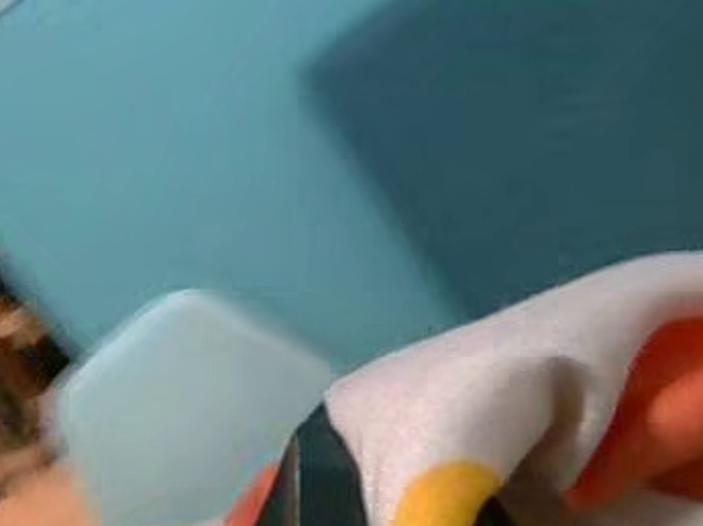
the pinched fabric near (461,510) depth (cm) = 7.3
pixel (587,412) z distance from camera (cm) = 8.6
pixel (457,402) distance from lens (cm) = 8.0
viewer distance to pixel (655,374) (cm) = 9.2
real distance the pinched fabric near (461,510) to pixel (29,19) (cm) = 92.3
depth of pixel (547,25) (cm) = 87.0
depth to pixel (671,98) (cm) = 89.4
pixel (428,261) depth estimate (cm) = 90.2
